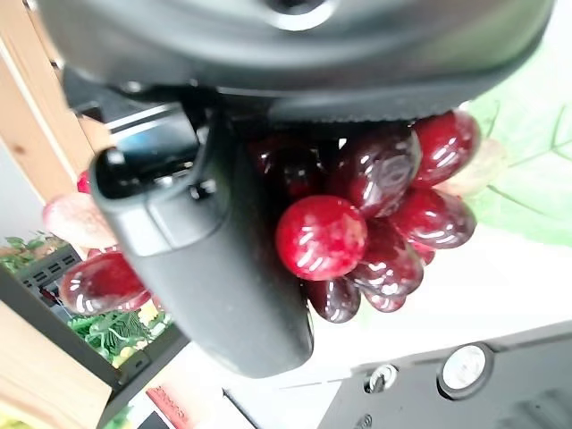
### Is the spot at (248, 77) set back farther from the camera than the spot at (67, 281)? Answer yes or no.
no

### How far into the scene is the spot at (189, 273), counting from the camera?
approximately 57 mm

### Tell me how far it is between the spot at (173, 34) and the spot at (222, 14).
approximately 7 mm

